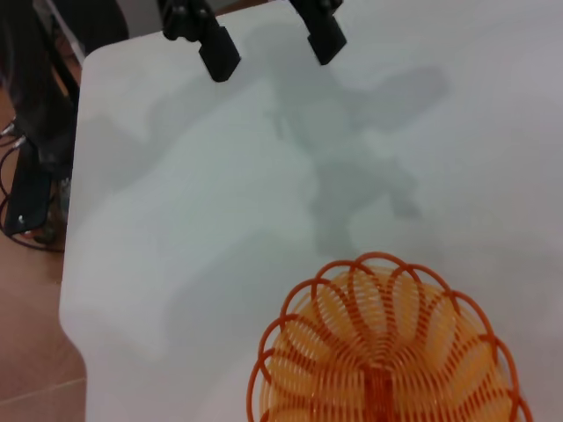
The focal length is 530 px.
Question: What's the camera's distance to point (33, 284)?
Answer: 1341 millimeters

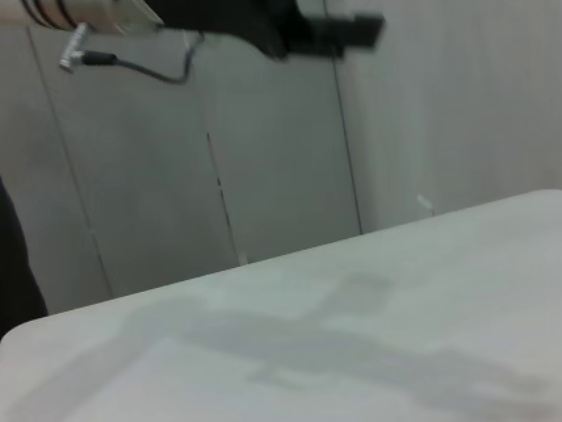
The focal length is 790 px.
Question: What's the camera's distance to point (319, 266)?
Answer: 790 millimeters

